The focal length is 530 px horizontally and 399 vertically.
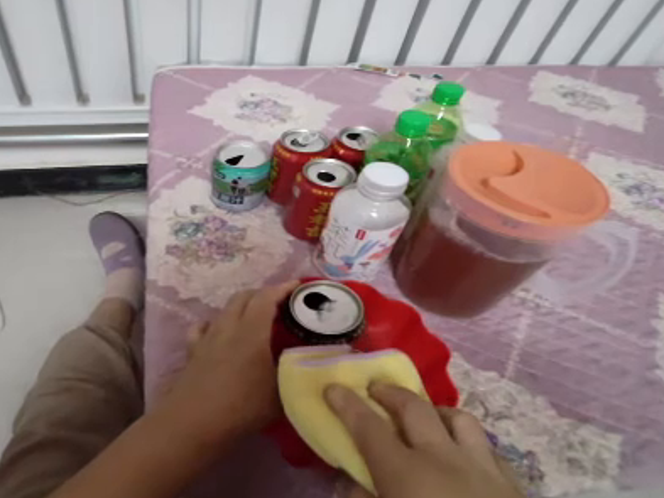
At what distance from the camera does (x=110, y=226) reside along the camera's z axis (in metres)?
1.012

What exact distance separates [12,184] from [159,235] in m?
0.800

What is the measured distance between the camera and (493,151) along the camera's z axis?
1.475ft

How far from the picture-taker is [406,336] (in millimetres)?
513

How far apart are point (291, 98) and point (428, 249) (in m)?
0.450

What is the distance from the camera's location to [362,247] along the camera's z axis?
0.492 metres

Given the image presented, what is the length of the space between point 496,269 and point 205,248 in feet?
0.936

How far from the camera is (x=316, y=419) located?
352mm

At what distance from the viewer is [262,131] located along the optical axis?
0.735 m

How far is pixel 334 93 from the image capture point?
843 mm

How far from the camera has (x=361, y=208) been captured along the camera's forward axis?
0.465 m

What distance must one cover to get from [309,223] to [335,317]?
0.175 metres

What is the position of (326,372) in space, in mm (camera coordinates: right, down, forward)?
(-6, 96, 366)

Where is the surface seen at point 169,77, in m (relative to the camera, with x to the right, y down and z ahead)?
(-0.268, -0.369, 0.801)

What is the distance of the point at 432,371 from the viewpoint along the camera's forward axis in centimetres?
48.2

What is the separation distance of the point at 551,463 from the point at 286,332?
0.252m

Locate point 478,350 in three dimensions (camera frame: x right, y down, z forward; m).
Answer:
(0.129, 0.114, 0.546)
